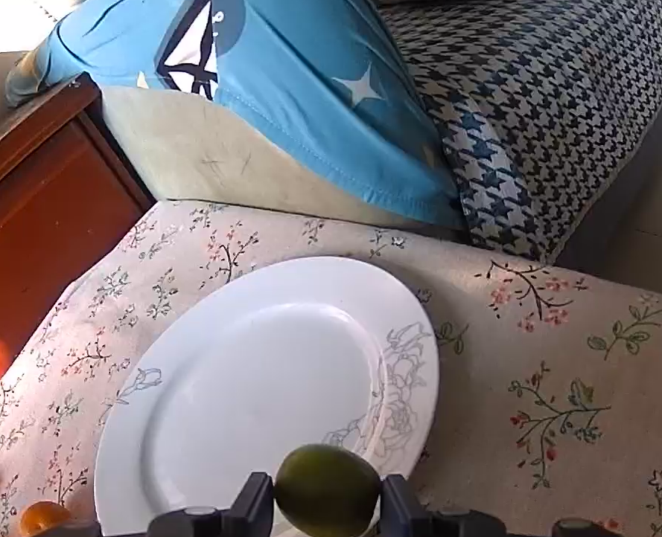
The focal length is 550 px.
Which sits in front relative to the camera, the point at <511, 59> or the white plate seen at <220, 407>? The white plate seen at <220, 407>.
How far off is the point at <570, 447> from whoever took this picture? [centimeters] 19.9 cm.
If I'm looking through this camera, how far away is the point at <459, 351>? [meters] 0.255 m.
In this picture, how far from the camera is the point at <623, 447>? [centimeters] 18.7 cm.
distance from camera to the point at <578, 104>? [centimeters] 48.5 cm.
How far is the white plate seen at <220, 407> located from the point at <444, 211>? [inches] 7.5 in.
